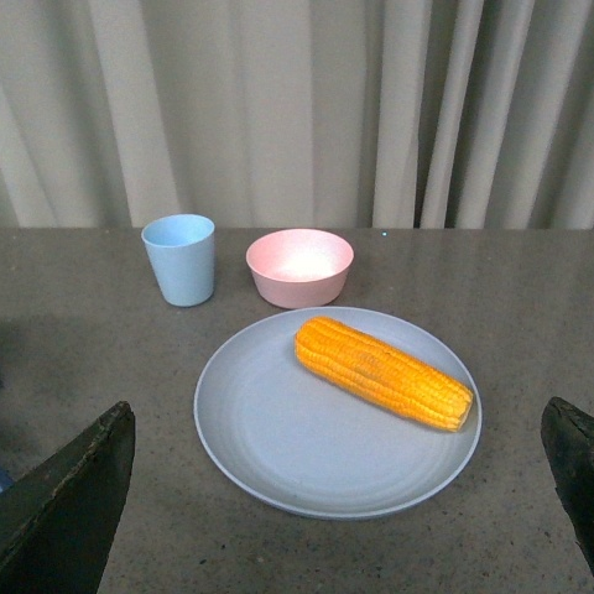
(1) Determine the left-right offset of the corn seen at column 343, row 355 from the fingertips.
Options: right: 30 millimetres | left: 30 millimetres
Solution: right: 30 millimetres
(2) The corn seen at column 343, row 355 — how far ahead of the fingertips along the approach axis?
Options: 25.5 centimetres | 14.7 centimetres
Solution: 25.5 centimetres
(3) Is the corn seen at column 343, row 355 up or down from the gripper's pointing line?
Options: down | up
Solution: down
